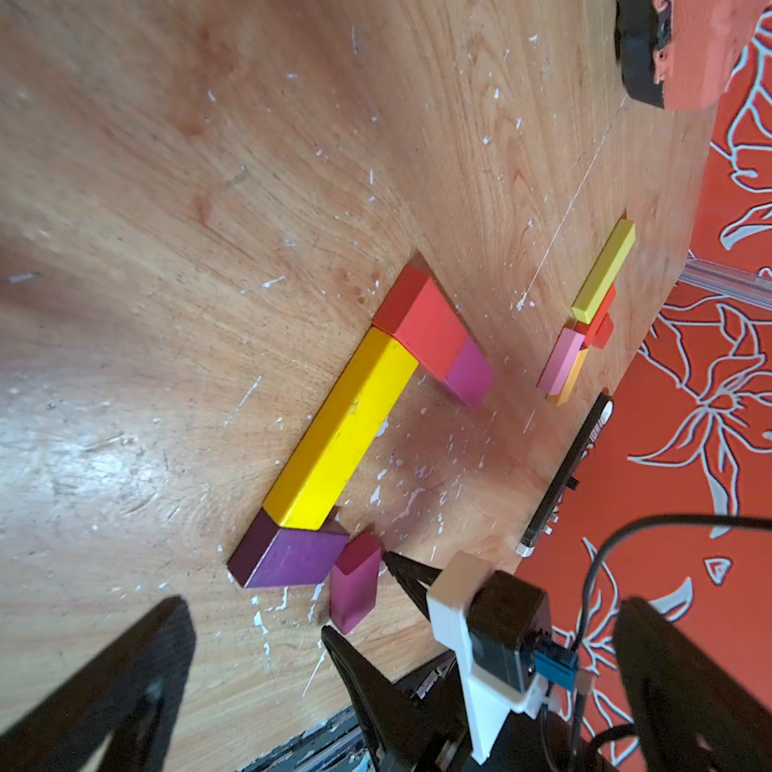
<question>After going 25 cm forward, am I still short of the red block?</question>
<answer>No.</answer>
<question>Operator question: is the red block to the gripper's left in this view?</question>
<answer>No.</answer>
